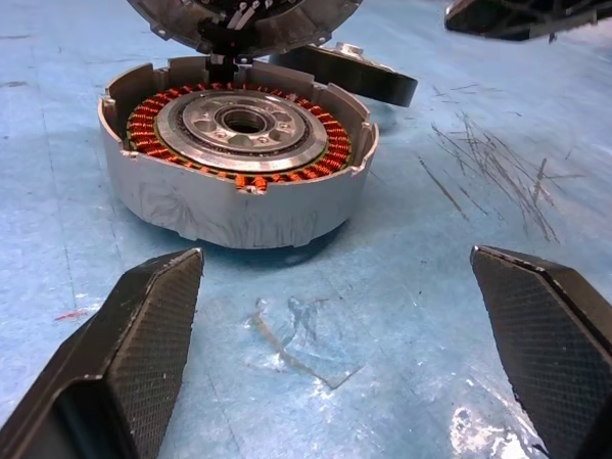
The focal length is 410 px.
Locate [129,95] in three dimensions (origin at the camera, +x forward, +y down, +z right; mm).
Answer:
(146, -49, -65)

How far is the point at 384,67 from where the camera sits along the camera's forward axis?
203 mm

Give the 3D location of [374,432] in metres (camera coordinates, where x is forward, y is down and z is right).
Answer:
(0.099, 0.050, 0.017)

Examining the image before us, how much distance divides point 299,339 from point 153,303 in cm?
5.1

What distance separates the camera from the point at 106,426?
6.0 centimetres

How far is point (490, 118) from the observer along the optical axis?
0.882ft

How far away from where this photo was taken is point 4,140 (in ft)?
0.514

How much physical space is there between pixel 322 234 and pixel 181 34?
9.5 centimetres

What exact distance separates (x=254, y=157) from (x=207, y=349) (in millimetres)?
61

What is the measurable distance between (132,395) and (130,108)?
115 millimetres

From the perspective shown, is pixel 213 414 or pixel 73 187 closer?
pixel 213 414

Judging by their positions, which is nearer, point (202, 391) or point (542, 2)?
point (202, 391)

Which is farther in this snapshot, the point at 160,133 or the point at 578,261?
the point at 578,261

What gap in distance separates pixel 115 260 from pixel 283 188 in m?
0.057

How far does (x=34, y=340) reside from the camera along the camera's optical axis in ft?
0.326

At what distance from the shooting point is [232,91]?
0.158 metres

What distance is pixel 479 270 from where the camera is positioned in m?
0.103

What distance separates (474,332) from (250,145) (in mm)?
95

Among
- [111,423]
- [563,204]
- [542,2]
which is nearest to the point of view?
[111,423]

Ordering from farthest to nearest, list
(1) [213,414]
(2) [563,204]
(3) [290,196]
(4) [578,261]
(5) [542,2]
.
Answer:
(2) [563,204]
(4) [578,261]
(5) [542,2]
(3) [290,196]
(1) [213,414]

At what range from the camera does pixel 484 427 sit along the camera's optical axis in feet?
0.344

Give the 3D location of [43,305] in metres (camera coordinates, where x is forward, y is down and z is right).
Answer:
(0.107, 0.020, -0.071)

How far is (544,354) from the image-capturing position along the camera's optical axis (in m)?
0.074
